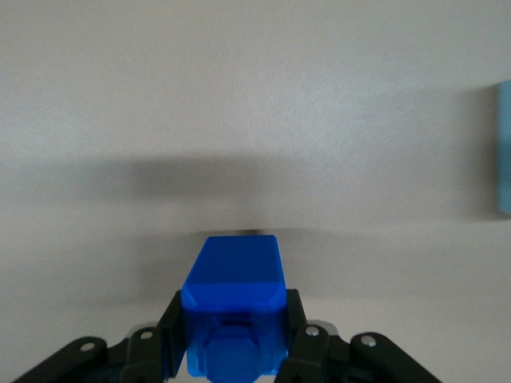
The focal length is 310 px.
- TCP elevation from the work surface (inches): 3
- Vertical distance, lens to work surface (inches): 9
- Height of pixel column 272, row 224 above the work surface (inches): 0
